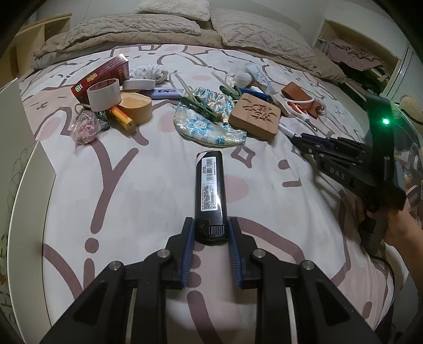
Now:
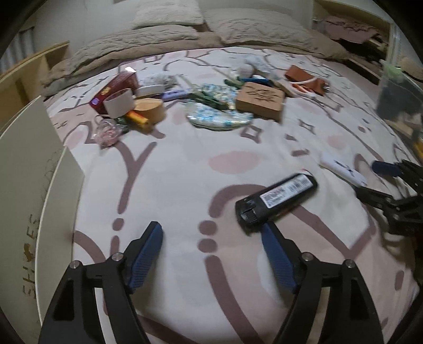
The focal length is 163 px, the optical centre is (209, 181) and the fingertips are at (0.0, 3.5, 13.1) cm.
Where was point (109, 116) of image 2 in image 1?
[90, 107]
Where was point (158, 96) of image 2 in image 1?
[147, 91]
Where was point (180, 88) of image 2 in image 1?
[172, 87]
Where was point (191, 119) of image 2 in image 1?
[180, 128]
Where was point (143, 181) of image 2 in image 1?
[120, 198]
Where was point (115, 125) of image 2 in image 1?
[95, 119]
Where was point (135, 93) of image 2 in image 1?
[123, 84]
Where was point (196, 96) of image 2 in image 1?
[189, 101]
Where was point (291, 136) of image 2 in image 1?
[283, 163]
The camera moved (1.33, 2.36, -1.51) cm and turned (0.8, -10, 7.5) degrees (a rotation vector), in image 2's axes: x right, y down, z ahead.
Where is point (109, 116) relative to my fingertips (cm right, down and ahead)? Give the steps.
In image 1: (90, 107)
Lens distortion: too large to triangulate
Estimated depth ≈ 18.7 cm
Right of the camera ≈ -14.4 cm
Down from the camera ≈ -9.4 cm
Offset = (right, down, depth) - fingertips = (-14.4, -9.4, 18.7) - (0.0, 3.5, 13.1) = (-14.4, -12.9, 5.6) cm
Between the fingers? no
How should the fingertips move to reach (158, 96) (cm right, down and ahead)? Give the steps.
In image 1: (147, 91)
Lens distortion: too large to triangulate
Estimated depth ≈ 24.3 cm
Right of the camera ≈ -8.9 cm
Down from the camera ≈ -14.8 cm
Offset = (right, down, depth) - fingertips = (-8.9, -14.8, 24.3) - (0.0, 3.5, 13.1) = (-8.9, -18.3, 11.2) cm
Between the fingers? no
